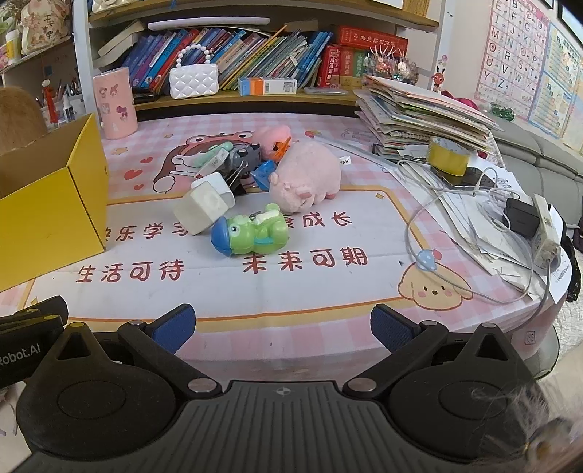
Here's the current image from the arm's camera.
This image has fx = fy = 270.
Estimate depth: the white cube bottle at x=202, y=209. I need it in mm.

266 mm.

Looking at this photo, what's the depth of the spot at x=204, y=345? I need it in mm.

213 mm.

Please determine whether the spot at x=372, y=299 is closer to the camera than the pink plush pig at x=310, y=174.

Yes.

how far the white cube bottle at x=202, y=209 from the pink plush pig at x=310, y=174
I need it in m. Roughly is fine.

0.13 m.

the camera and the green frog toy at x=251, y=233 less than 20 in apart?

Yes.

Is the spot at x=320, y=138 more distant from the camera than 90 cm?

No.

